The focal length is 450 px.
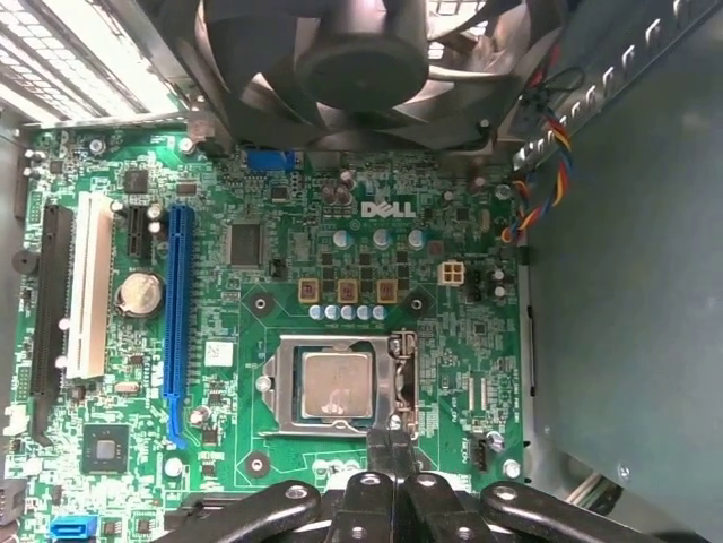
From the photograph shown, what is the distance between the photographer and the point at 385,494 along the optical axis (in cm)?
11.1

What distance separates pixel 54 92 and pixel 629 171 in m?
0.21

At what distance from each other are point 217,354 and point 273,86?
0.394 feet

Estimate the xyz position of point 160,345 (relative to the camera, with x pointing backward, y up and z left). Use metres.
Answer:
(-0.204, -0.031, 0.092)

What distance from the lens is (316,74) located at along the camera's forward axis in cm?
11.4

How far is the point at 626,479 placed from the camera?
13.5 cm

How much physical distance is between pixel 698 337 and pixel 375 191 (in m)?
0.14

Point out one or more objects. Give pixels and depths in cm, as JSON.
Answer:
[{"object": "green motherboard", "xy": [452, 341], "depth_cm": 20.3}]

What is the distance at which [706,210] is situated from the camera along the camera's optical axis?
0.335 feet

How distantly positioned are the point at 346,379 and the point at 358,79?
125 mm

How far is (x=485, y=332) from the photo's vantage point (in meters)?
0.20

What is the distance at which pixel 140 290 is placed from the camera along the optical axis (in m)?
0.20

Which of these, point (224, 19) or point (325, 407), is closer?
point (224, 19)

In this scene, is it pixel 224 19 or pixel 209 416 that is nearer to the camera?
pixel 224 19

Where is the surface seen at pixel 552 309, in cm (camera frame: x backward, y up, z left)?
(-19.1, -1.4, -8.2)

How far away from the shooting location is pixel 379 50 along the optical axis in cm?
10.5

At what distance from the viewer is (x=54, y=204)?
209mm

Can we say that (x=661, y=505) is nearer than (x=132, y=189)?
Yes
